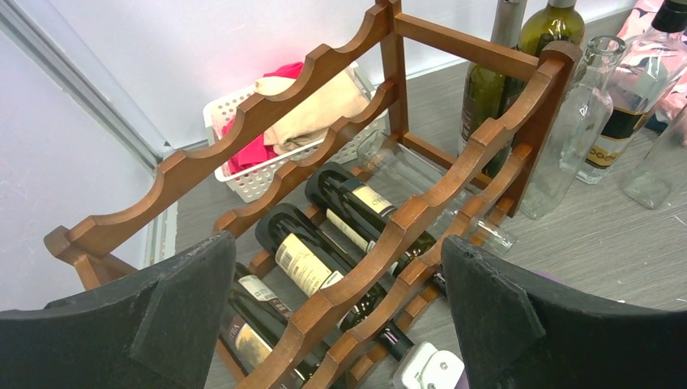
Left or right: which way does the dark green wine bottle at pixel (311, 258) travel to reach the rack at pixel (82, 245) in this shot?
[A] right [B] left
[B] left
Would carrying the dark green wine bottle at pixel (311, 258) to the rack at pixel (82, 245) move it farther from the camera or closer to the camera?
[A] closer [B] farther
[A] closer
